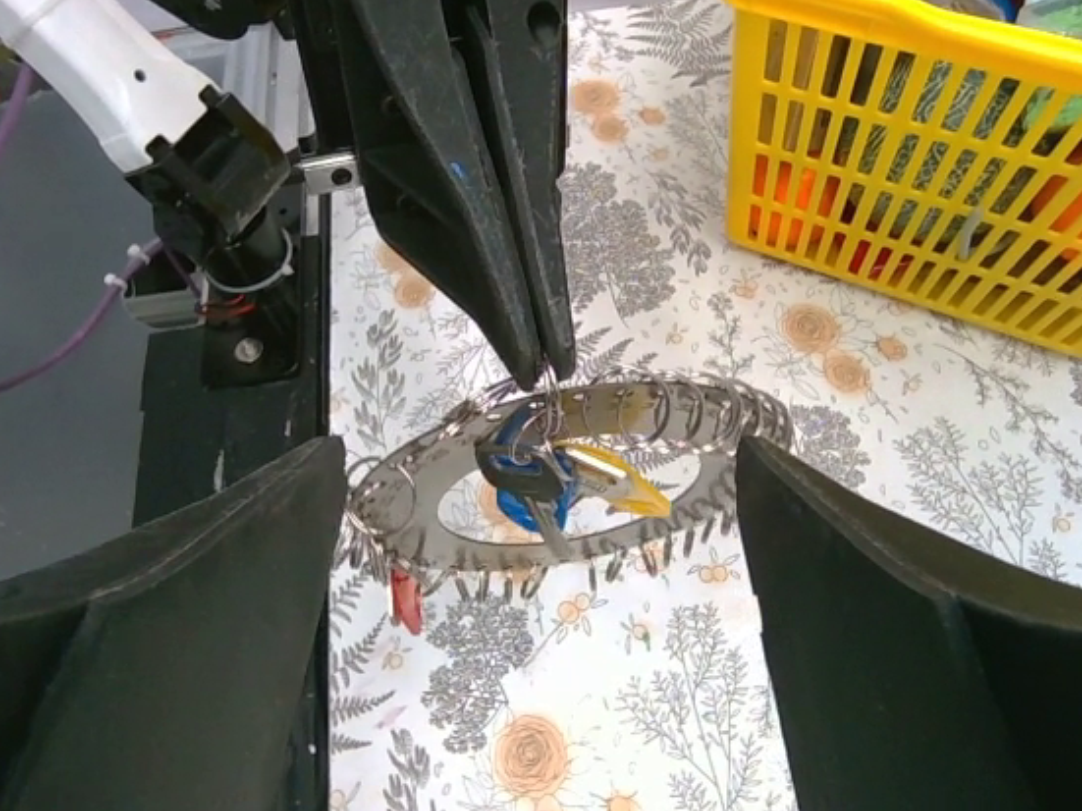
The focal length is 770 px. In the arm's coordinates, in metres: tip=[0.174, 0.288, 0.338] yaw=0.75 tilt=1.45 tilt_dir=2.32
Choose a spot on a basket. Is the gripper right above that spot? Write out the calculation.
Basket: at (969, 167)
Where the gripper would land: (567, 710)
Offset right in the image ≈ 0.225 m
Offset up in the image ≈ 0.248 m
Image right, in the arm's axes = (cos(yaw), sin(yaw)) = (cos(0.75), sin(0.75)) = (0.732, 0.682)
Image up, in the arm's axes = (-sin(yaw), cos(yaw)) = (-0.682, 0.732)
Move = offset right × image right + offset up × image up = 0.225 × (0.732, 0.682) + 0.248 × (-0.682, 0.732) = (-0.004, 0.335) m
Target = tip + move = (0.174, 0.288) + (-0.004, 0.335) = (0.170, 0.623) m
Distance to move = √((-0.004)² + 0.335²) = 0.335 m
Lined up (within 0.02 m)? 0.335 ≥ 0.02, so no
